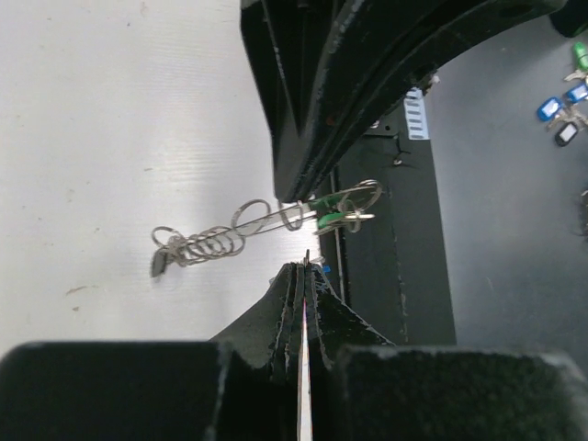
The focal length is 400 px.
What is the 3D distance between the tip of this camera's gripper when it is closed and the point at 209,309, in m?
0.259

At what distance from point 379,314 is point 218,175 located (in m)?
0.228

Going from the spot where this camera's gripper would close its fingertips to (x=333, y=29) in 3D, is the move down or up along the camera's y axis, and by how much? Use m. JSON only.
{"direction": "up", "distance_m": 0.072}

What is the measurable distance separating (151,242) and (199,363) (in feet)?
1.220

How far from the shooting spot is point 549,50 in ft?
1.924

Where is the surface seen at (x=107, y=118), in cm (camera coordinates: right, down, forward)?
(-18.1, -9.8, 39.3)

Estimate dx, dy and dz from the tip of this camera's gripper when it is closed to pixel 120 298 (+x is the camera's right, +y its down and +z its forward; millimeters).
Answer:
(-161, 51, 217)

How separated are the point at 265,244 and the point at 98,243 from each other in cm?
15.4

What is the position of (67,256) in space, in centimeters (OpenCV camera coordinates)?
(-20.2, 3.2, 36.1)

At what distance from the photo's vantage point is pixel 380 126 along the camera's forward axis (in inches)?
18.54

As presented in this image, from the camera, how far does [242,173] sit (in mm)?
419

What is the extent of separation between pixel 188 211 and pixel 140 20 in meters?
0.209

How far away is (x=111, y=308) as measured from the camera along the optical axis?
363mm

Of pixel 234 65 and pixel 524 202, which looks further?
pixel 524 202

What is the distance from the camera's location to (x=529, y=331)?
0.483m

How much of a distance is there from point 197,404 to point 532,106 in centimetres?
65.5

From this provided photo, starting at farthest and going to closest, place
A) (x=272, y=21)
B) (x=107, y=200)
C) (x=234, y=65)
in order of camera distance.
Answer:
(x=234, y=65)
(x=107, y=200)
(x=272, y=21)

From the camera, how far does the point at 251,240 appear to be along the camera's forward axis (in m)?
0.409

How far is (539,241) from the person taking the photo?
51.5 cm

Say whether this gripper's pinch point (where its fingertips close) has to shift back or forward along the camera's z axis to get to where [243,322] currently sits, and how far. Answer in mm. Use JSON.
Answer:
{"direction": "back", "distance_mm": 58}

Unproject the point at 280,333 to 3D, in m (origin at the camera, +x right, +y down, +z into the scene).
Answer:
(-0.003, 0.023, 0.082)

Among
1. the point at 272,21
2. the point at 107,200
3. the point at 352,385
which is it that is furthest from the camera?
the point at 107,200

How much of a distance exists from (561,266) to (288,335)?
566 millimetres

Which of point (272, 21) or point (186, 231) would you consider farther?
point (186, 231)

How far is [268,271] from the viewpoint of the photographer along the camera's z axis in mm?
407

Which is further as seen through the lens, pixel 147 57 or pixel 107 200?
pixel 147 57

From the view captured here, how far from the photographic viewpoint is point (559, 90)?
577 mm
